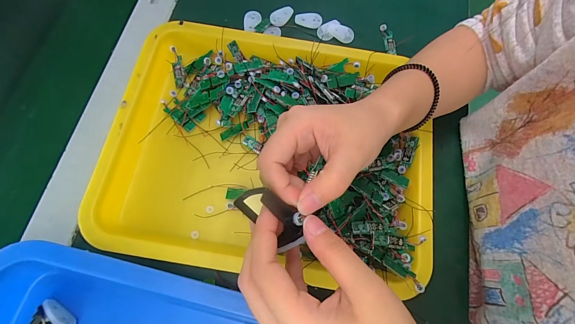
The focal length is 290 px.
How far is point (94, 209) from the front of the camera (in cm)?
27.1

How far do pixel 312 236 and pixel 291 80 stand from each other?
206 mm

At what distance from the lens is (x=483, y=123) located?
0.30 metres

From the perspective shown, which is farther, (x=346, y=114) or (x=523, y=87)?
(x=523, y=87)

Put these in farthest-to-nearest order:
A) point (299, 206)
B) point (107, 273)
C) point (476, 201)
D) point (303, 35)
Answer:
point (303, 35)
point (476, 201)
point (107, 273)
point (299, 206)

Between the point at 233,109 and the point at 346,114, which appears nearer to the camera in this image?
the point at 346,114

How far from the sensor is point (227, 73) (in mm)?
322

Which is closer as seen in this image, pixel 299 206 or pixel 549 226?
pixel 299 206

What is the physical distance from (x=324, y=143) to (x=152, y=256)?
0.619 feet

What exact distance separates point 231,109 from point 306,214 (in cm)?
18.5

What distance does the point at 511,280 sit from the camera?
9.10 inches

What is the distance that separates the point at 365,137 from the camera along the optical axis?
0.621ft

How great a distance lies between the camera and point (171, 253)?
0.26m

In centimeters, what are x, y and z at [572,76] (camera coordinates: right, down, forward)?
(21.6, -6.5, 21.8)

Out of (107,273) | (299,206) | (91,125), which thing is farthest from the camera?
(91,125)

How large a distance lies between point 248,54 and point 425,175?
0.24 m

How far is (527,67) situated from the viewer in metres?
0.25

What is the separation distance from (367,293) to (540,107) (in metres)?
0.23

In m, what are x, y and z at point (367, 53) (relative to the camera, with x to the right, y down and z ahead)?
(0.093, -0.126, 0.334)

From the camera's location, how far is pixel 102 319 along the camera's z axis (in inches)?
10.43

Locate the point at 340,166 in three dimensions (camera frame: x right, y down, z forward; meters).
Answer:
(0.033, 0.003, 0.177)

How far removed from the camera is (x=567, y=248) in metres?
0.20

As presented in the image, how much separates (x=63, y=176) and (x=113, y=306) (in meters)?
0.14
